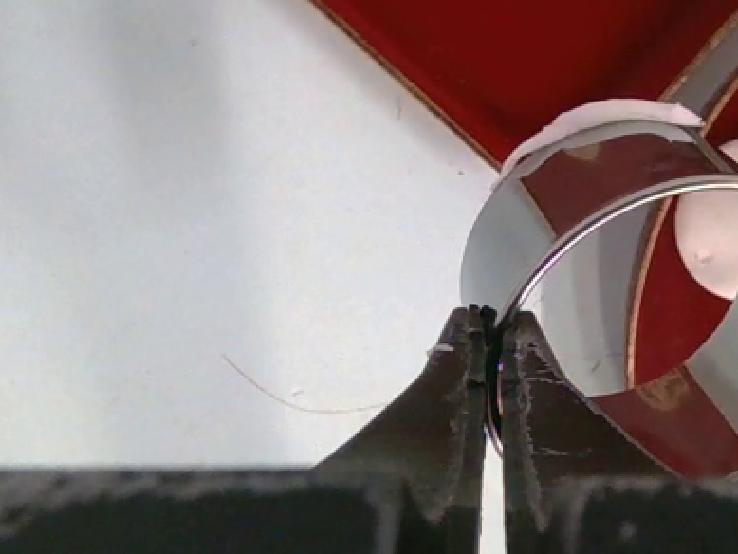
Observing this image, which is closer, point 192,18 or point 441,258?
point 192,18

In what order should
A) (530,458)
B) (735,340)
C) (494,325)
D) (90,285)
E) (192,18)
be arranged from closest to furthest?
(530,458) → (494,325) → (735,340) → (192,18) → (90,285)

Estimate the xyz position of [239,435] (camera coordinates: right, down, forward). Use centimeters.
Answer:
(-4.5, 5.7, 31.5)

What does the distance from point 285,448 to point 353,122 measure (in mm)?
124

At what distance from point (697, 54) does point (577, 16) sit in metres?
0.044

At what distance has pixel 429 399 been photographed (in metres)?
0.101

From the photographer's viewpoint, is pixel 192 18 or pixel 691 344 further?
pixel 691 344

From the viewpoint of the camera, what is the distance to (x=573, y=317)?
302 mm

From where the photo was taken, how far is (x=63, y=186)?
0.286 meters

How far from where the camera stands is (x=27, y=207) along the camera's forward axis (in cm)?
28.8

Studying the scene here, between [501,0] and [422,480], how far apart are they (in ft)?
0.758

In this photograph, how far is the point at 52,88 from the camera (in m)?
0.277

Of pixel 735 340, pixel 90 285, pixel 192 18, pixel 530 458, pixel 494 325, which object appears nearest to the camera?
pixel 530 458

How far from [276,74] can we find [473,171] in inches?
2.96

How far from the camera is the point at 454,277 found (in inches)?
11.88

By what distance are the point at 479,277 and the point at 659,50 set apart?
17.3 cm

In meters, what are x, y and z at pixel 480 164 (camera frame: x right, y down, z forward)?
(0.041, -0.041, 0.289)

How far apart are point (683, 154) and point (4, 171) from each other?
8.94 inches

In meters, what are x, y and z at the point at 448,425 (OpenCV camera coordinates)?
(0.009, 0.016, 0.092)

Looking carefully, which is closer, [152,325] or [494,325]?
[494,325]

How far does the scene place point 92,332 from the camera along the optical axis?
30.1cm

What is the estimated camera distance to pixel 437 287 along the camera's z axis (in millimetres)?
302

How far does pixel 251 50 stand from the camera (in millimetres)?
275
